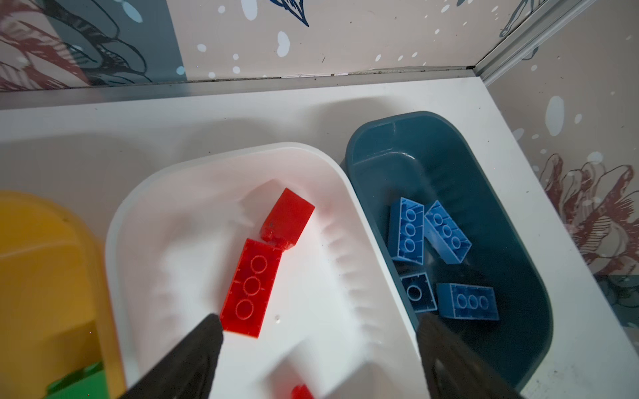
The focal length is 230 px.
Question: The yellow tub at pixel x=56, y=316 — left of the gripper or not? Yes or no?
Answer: yes

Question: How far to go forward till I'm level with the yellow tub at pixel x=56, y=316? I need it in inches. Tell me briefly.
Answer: 1.6 in from the fingertips.

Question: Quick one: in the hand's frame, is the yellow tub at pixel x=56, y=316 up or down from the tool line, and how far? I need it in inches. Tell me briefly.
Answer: Move 1.9 in down.

